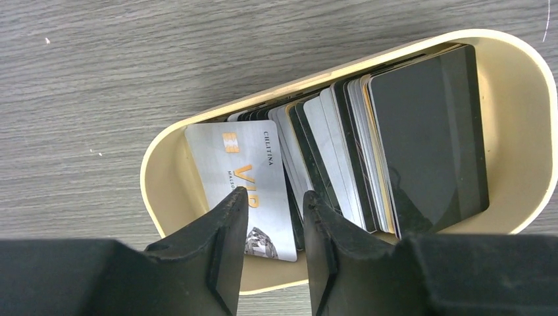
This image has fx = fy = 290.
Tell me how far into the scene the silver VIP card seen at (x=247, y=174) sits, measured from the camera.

Close to 0.153 m.

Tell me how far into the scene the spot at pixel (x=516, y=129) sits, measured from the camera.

Close to 0.130 m.

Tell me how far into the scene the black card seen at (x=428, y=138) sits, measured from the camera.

Close to 0.130 m.

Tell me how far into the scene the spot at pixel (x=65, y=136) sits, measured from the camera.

Close to 0.186 m.

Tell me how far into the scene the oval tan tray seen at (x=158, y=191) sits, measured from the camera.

Close to 0.153 m.

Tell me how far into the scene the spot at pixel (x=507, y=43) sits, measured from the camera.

Close to 0.109 m.

